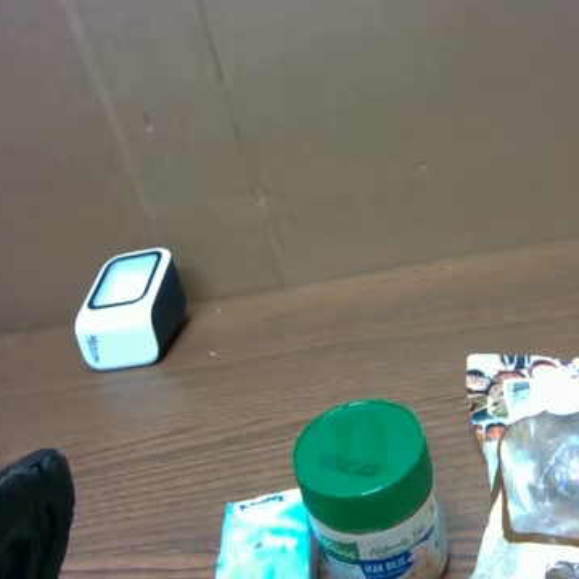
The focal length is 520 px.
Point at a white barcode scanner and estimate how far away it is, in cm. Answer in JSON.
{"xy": [132, 312], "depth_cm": 53.2}
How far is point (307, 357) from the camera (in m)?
0.49
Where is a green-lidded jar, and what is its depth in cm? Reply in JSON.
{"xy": [361, 459], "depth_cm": 24.0}
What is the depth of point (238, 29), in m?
0.53
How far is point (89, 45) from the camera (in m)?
0.55
